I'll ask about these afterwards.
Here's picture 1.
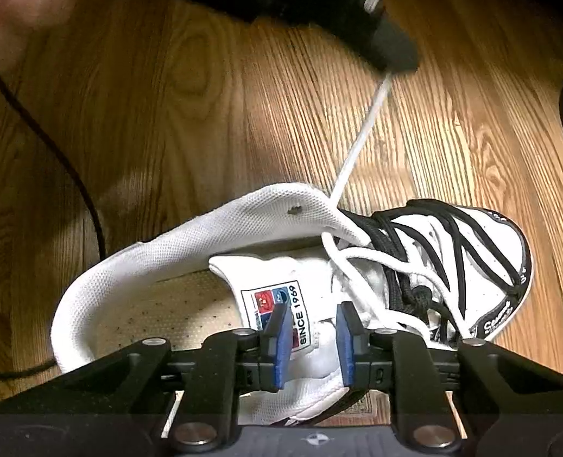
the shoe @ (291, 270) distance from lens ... 17 centimetres.
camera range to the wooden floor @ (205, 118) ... 31 centimetres.
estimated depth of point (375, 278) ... 20 centimetres.
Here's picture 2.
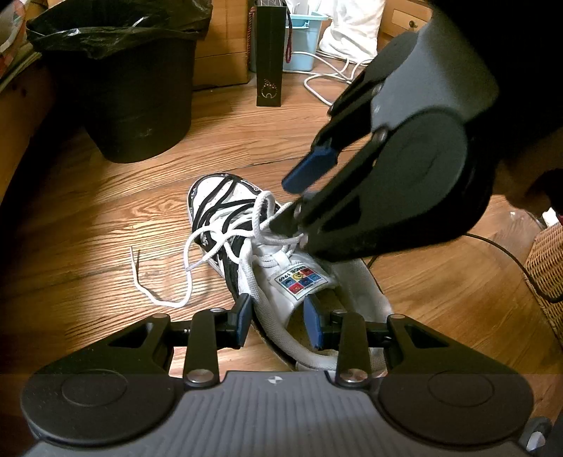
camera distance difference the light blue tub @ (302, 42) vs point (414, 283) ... 27 centimetres.
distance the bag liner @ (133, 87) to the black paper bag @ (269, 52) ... 27 centimetres.
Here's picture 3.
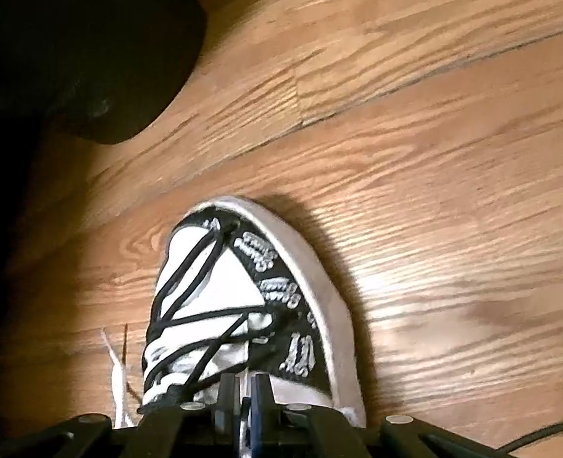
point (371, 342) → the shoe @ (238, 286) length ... 8 centimetres.
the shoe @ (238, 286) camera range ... 24 centimetres.
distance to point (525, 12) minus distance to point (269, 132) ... -9 centimetres.
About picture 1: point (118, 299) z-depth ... 15 centimetres.
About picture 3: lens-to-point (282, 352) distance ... 22 centimetres.
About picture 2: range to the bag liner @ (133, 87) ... 28 centimetres.
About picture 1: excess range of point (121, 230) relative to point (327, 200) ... 11 centimetres.
